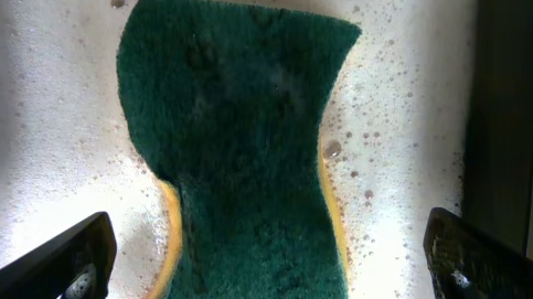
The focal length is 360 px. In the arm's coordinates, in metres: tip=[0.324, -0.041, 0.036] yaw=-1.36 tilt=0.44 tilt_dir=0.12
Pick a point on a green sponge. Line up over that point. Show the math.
Green sponge: at (240, 126)
Spot straight below the gripper: (268, 220)
Gap right in the picture ≈ -0.007 m
Gap up in the picture ≈ 0.027 m
Picture right, in the arm's axes = (cos(yaw), sin(yaw)) = (cos(-1.36), sin(-1.36)) = (0.209, -0.978)
Picture up, in the arm's axes = (-sin(yaw), cos(yaw)) = (0.978, 0.209)
Move = gap right × picture right + gap up × picture up = -0.007 × (0.209, -0.978) + 0.027 × (0.978, 0.209) = (0.025, 0.012) m
New position = tip + move = (0.324, -0.041) + (0.025, 0.012) = (0.349, -0.029) m
Distance to move = √(0.025² + 0.012²) = 0.028 m
Lined up already (within 0.02 m)? 0.028 ≥ 0.02, so no
